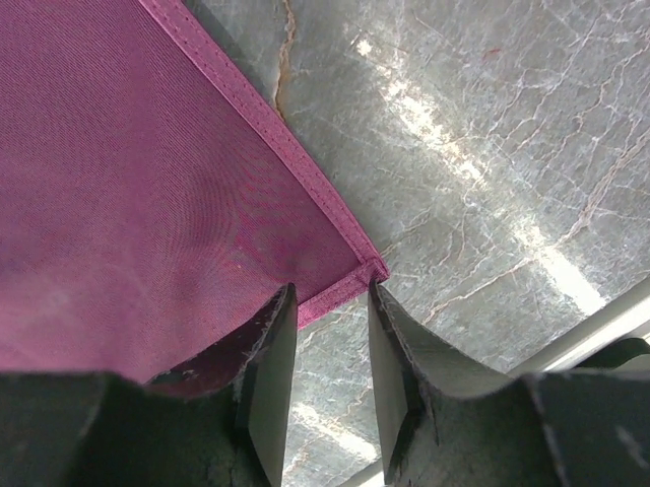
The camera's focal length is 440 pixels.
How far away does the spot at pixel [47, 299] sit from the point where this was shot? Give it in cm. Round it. 16 cm
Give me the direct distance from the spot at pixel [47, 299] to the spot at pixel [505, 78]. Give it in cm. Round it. 17 cm
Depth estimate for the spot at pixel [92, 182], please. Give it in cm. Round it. 14 cm
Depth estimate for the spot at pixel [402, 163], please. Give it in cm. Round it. 14 cm
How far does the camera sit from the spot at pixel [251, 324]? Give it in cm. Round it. 11 cm
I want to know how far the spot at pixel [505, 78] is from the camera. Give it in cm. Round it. 13 cm
